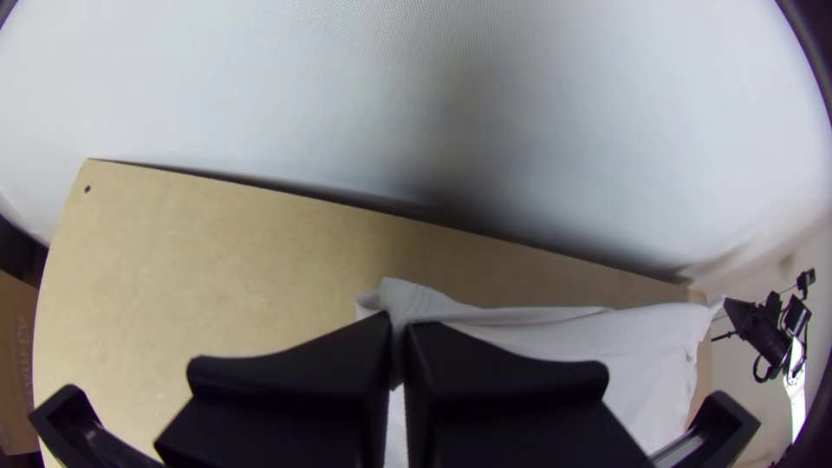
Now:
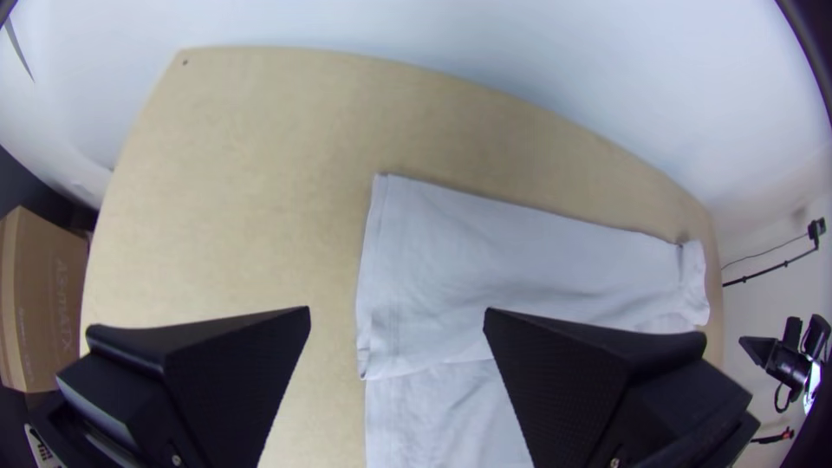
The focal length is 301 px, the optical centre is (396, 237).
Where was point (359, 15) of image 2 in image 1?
[334, 139]
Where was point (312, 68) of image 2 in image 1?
[258, 235]
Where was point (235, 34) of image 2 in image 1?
[147, 150]
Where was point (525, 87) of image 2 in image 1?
[562, 228]
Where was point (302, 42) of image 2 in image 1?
[244, 170]
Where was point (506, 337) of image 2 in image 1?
on the gripper
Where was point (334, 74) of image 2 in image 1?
[292, 250]
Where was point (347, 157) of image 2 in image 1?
hidden
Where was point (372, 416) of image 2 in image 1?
out of view
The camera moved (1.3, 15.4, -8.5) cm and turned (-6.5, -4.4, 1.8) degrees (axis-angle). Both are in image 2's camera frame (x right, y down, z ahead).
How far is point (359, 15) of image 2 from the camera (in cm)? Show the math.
In image 1: (334, 139)
Lens distortion: too large to triangulate
Estimated depth: about 24.2 cm
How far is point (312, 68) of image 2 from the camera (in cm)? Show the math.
In image 1: (258, 235)
Lens distortion: too large to triangulate
Estimated depth: about 26.3 cm
